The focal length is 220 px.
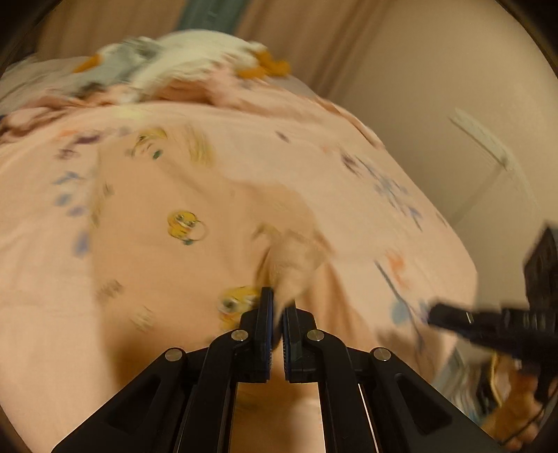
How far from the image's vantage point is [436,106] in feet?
2.498

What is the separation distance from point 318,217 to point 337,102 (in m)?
1.541

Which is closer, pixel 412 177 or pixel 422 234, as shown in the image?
pixel 422 234

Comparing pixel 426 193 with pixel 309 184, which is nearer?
pixel 309 184

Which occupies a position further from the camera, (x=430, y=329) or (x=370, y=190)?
(x=370, y=190)

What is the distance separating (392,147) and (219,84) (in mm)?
1077

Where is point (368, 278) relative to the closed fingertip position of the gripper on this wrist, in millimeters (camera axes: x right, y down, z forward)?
(110, 12, 111)

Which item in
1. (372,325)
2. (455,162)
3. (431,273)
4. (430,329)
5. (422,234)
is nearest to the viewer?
(372,325)

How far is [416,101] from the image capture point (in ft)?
2.808

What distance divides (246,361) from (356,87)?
1703 mm

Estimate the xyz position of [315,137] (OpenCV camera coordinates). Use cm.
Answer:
(10.2, -28.0, 54.0)

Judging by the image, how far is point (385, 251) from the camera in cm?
29.6

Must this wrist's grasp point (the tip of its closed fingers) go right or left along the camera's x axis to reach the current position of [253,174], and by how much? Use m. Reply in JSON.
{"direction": "left", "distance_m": 0.036}

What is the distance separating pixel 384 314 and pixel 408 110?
1267mm

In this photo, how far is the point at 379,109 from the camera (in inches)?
42.71

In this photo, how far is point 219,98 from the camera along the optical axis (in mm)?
403

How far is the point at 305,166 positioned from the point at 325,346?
361mm

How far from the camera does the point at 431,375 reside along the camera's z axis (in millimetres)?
168

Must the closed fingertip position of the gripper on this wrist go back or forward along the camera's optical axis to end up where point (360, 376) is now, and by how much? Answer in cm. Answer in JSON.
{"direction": "back", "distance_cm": 6.7}

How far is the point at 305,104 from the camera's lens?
604 millimetres

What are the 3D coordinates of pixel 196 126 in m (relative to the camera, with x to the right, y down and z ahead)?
(-0.158, -0.219, 0.357)

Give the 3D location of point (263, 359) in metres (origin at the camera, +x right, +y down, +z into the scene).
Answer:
(-0.006, 0.045, 0.072)

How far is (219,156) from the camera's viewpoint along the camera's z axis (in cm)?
30.6

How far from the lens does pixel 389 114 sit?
103.6cm

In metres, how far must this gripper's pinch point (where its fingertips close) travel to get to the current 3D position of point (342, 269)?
0.128

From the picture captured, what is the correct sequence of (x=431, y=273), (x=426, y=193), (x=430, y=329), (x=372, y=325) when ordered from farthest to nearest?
(x=426, y=193)
(x=431, y=273)
(x=430, y=329)
(x=372, y=325)

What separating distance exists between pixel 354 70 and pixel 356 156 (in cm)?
121.4
